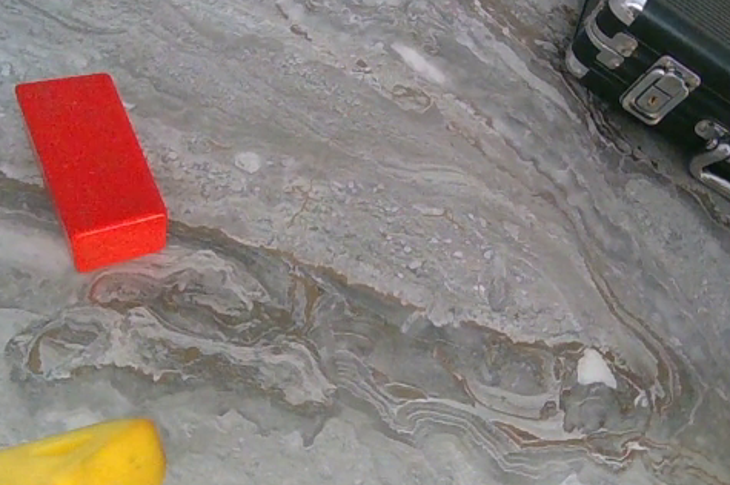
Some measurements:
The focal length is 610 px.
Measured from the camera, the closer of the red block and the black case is the red block.
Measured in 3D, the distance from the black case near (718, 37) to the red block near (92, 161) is 306 millimetres.
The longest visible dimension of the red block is 65 millimetres.
